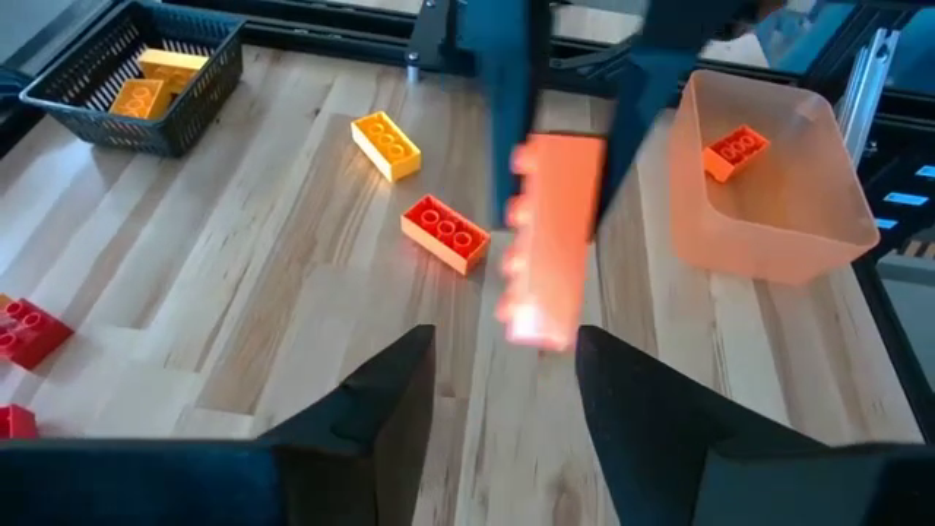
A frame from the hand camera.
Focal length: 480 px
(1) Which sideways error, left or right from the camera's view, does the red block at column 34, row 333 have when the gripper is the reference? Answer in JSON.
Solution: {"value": "left"}
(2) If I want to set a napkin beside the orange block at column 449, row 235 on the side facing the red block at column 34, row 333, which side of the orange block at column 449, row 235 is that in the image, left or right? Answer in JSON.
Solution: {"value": "left"}
